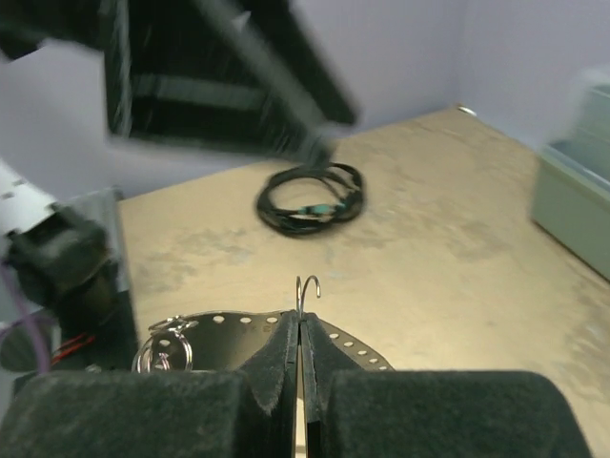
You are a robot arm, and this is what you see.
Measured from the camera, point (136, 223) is 653mm away.
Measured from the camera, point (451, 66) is 876mm away.
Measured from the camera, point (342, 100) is 245mm away.
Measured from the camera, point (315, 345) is 103mm away.
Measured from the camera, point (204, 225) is 638mm away.
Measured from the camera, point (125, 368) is 441mm away.
